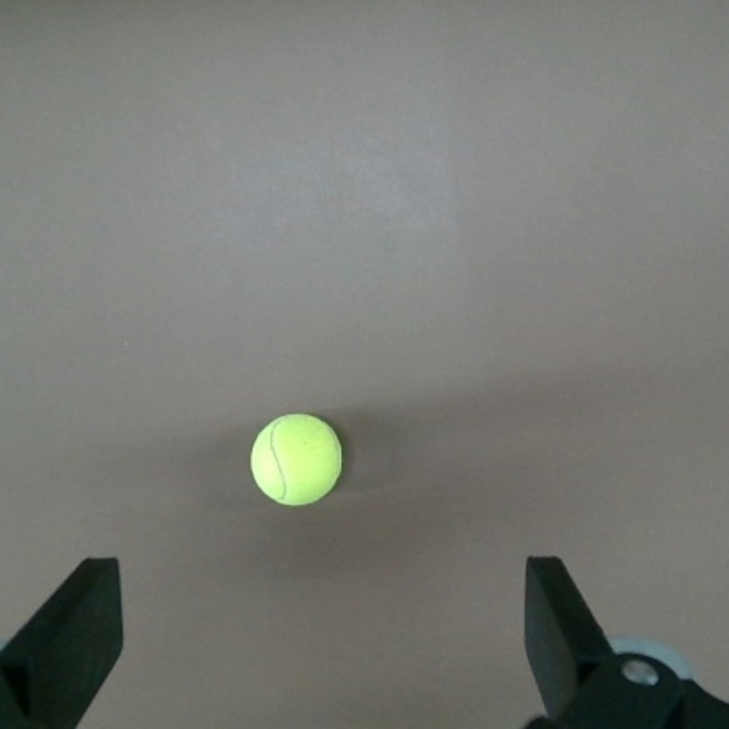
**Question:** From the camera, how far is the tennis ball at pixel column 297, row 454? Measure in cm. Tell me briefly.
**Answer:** 48.5 cm from the camera.

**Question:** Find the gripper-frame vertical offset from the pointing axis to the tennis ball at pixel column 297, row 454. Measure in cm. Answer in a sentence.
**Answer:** It's 6.7 cm down.

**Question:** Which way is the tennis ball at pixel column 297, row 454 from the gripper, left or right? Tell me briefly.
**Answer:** Left!

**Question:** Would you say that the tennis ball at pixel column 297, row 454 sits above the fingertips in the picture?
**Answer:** Yes.

